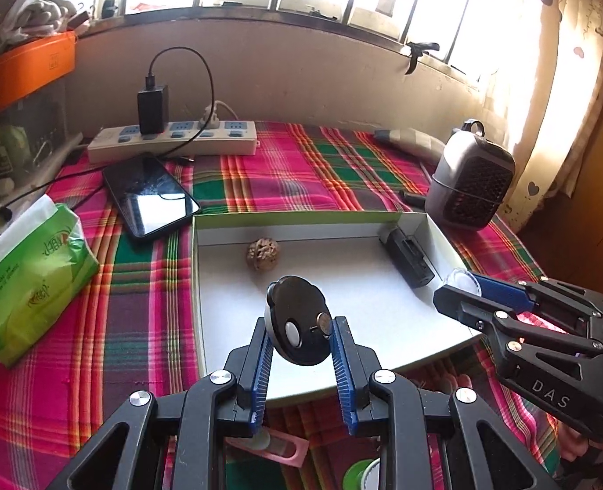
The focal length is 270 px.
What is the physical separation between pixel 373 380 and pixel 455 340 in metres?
0.186

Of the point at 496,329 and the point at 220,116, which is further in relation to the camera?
the point at 220,116

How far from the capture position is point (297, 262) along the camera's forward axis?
0.774 ft

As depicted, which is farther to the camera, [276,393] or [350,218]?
[350,218]

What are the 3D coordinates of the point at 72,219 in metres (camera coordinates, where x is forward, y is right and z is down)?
(0.160, -0.186, -0.023)

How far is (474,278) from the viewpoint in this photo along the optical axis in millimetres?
153

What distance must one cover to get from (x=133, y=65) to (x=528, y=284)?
59.8cm

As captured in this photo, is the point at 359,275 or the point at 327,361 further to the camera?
the point at 359,275

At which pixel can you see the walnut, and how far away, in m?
(263, 254), 0.205 m

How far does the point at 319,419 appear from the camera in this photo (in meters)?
0.147

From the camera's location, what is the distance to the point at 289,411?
148 mm

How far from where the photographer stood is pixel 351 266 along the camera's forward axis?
9.67 inches

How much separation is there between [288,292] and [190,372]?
10.0 centimetres

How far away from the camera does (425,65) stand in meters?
0.466

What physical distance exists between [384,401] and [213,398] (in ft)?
0.164

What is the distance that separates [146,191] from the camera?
254 mm

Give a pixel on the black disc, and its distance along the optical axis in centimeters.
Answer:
(299,324), 10.9 centimeters

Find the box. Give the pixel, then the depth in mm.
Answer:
(442,239), 257 mm

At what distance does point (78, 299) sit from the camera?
162 mm

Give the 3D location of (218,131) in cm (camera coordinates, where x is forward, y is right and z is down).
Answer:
(34.8, -11.7, -16.2)
